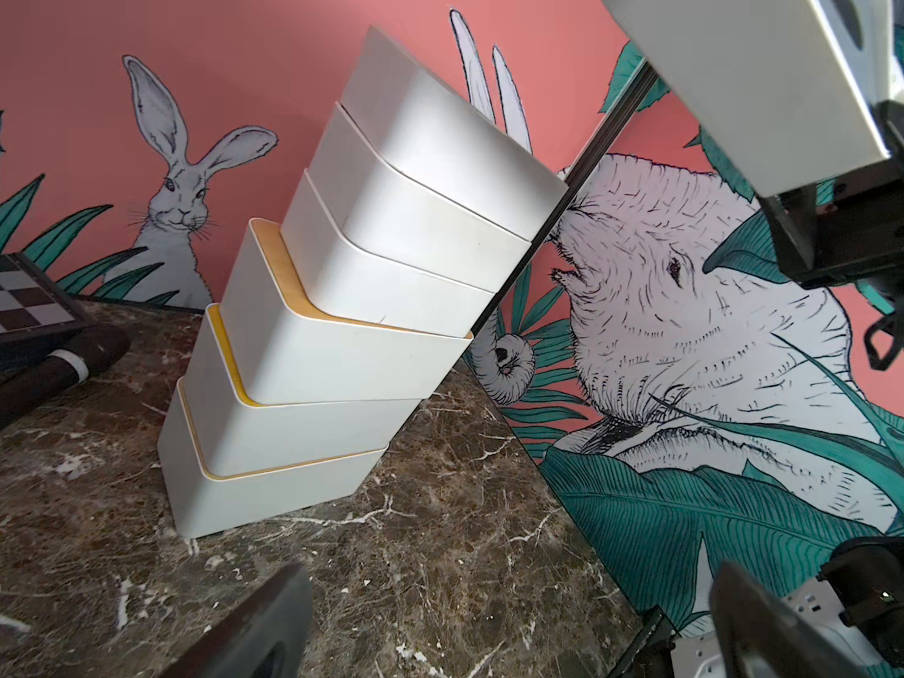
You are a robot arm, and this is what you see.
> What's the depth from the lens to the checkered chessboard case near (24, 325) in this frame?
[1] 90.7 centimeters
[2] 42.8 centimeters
[2]
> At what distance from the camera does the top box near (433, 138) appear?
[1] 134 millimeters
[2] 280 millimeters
[2]
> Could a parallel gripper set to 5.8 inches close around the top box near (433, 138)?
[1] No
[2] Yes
[2]
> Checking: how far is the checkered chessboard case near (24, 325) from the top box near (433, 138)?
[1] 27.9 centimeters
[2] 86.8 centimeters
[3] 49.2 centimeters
[3]
